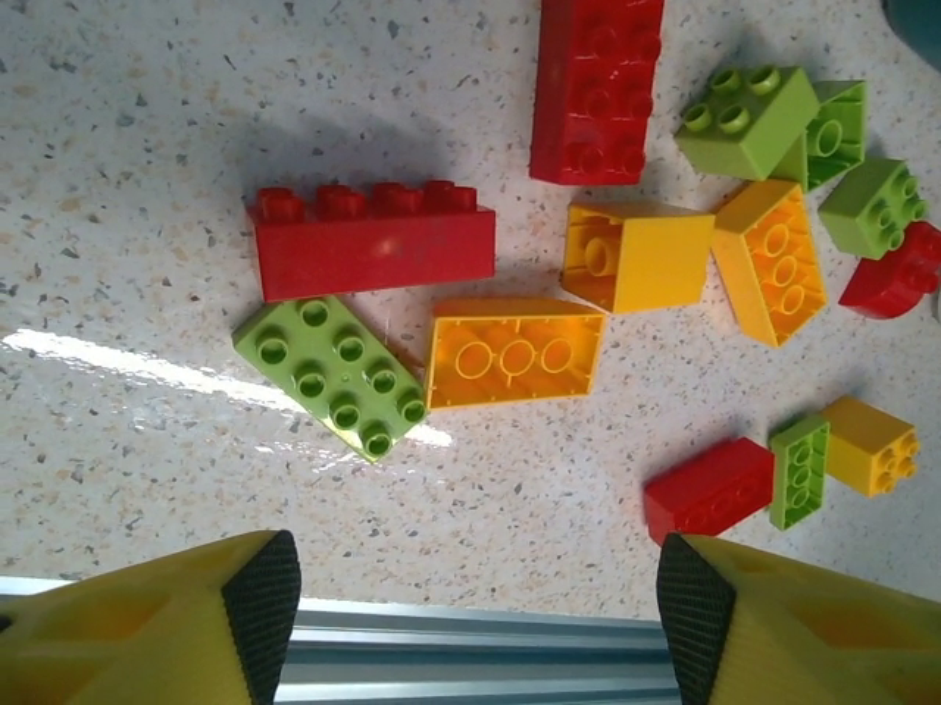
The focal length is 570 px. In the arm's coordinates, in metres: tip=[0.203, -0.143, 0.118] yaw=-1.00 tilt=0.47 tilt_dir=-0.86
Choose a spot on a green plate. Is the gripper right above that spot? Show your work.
Green plate: pixel (331, 375)
Spot straight below the gripper: (336, 352)
Gap right in the image: about -0.002 m
Gap up in the image: about -0.008 m
Image right, in the arm's axes = (cos(yaw), sin(yaw)) = (cos(-1.00), sin(-1.00)) = (0.540, -0.841)
Image up, in the arm's axes = (-sin(yaw), cos(yaw)) = (0.841, 0.540)
Move = gap right * image right + gap up * image up = -0.002 * (0.540, -0.841) + (-0.008) * (0.841, 0.540) = (-0.008, -0.003) m
Goal = tip + move = (0.203, -0.143) + (-0.008, -0.003) = (0.195, -0.146) m
Distance to move = sqrt((-0.008)^2 + (-0.003)^2) = 0.009 m
Lined up (within 0.02 m)? 0.009 < 0.02, so yes
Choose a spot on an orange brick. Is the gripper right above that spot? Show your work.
Orange brick: pixel (515, 354)
Spot straight below the gripper: (336, 352)
Gap right in the image: about 0.058 m
Gap up in the image: about -0.008 m
Image right, in the arm's axes = (cos(yaw), sin(yaw)) = (cos(-1.00), sin(-1.00)) = (0.540, -0.841)
Image up, in the arm's axes = (-sin(yaw), cos(yaw)) = (0.841, 0.540)
Move = gap right * image right + gap up * image up = 0.058 * (0.540, -0.841) + (-0.008) * (0.841, 0.540) = (0.025, -0.053) m
Goal = tip + move = (0.203, -0.143) + (0.025, -0.053) = (0.228, -0.196) m
Distance to move = sqrt(0.025^2 + (-0.053)^2) = 0.059 m
Lined up (within 0.02 m)? 0.059 >= 0.02, so no
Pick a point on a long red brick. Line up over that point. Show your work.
Long red brick: pixel (371, 240)
Spot straight below the gripper: (336, 352)
Gap right in the image: about 0.009 m
Gap up in the image: about 0.037 m
Image right, in the arm's axes = (cos(yaw), sin(yaw)) = (cos(-1.00), sin(-1.00)) = (0.540, -0.841)
Image up, in the arm's axes = (-sin(yaw), cos(yaw)) = (0.841, 0.540)
Move = gap right * image right + gap up * image up = 0.009 * (0.540, -0.841) + 0.037 * (0.841, 0.540) = (0.036, 0.012) m
Goal = tip + move = (0.203, -0.143) + (0.036, 0.012) = (0.239, -0.131) m
Distance to move = sqrt(0.036^2 + 0.012^2) = 0.038 m
Lined up to begin with (within 0.02 m)? 0.038 >= 0.02, so no
